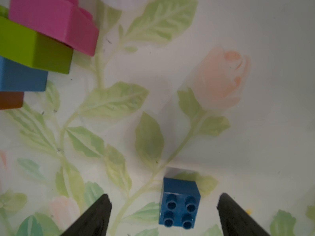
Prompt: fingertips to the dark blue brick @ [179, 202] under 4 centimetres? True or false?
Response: true

